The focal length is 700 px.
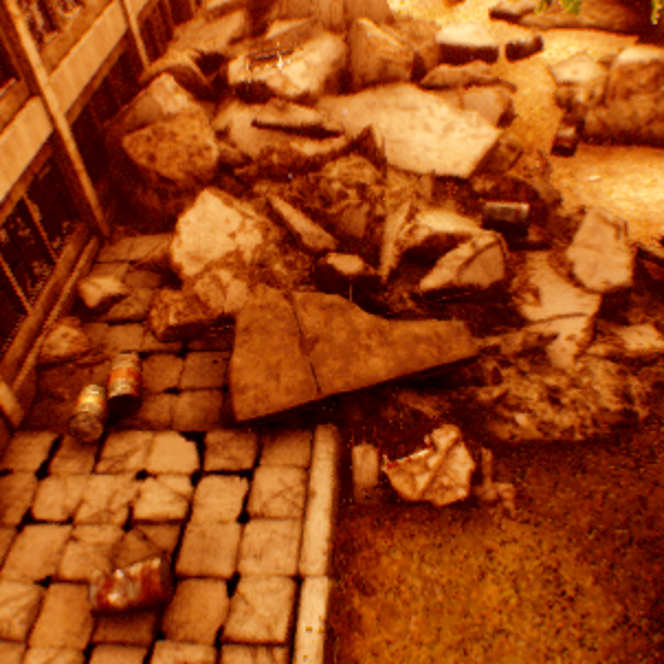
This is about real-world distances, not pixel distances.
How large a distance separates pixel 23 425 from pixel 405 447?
6.38 metres

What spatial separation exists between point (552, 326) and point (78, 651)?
8.50m

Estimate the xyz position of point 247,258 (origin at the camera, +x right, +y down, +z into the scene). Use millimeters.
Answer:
(-1582, -1356, 12902)

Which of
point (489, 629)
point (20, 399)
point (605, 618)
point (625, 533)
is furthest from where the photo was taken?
point (20, 399)

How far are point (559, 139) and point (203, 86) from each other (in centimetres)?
834

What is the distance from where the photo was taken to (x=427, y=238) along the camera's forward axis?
1213 centimetres

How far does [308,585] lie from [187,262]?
6.59m

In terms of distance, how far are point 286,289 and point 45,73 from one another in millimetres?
5947

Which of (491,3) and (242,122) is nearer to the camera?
(242,122)

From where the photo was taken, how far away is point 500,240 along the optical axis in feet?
38.9

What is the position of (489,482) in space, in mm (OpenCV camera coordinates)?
(2092, 2024, 9558)

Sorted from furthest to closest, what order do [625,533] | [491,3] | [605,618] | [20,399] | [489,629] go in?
[491,3], [20,399], [625,533], [605,618], [489,629]

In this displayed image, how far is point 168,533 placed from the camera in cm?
958

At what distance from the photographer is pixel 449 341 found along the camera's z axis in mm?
10803

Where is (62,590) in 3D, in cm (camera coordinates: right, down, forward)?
(-355, 340, 910)

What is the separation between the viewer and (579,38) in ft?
64.0

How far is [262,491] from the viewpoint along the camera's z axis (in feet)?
32.2

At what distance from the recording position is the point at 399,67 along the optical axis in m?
16.7

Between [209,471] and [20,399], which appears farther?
[20,399]

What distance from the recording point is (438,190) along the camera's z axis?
49.7ft

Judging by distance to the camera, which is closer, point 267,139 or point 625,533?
point 625,533

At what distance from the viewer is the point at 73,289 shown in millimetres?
13479

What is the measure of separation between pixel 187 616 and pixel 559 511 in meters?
5.25
